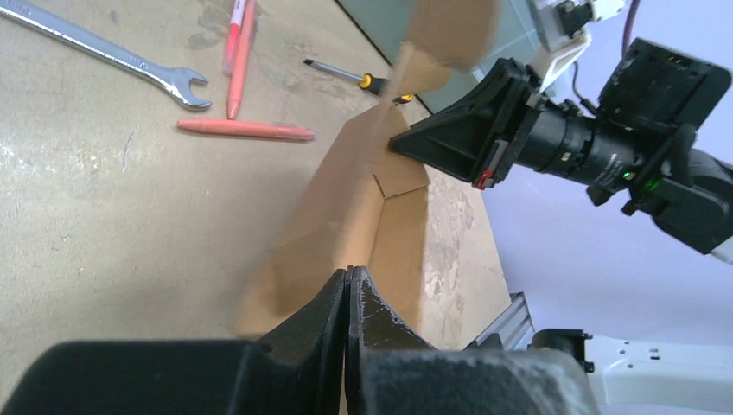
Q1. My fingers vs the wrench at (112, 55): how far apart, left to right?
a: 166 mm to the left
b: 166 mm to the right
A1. a: 166 mm to the left

